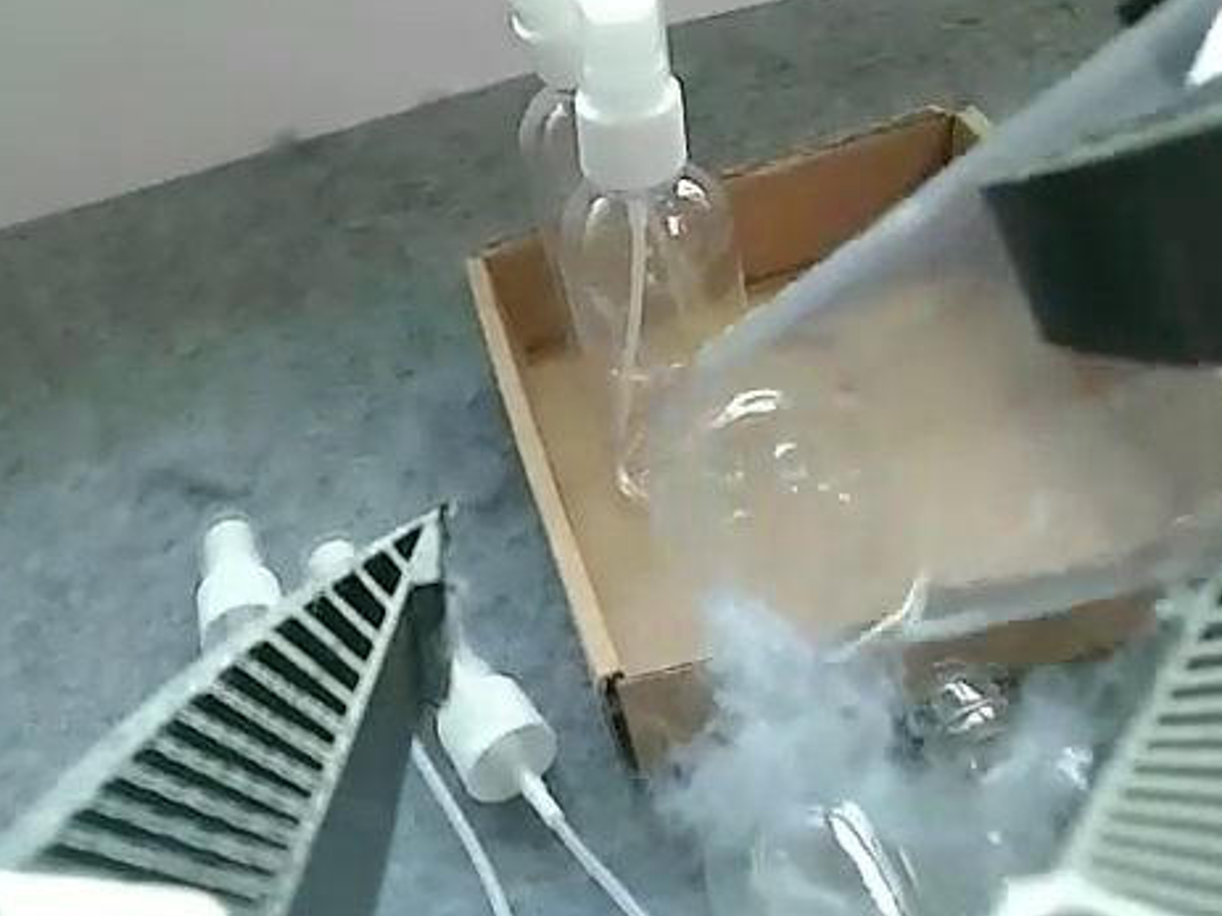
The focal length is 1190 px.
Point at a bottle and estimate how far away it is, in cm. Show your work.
Pixel: (653, 275)
Opposite edges: (560, 245), (730, 211)
Apparent span = sqrt((730 - 560)^2 + (245 - 211)^2) = 173 px
Real span ≈ 3.7 cm
Distance = focal length * real span / apparent span = 1190 * 3.7 / 173 = 25.5 cm
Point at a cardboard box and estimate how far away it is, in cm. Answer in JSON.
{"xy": [801, 207], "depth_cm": 34.3}
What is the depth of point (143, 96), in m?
0.47
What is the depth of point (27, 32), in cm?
44.8
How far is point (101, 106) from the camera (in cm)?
47.0
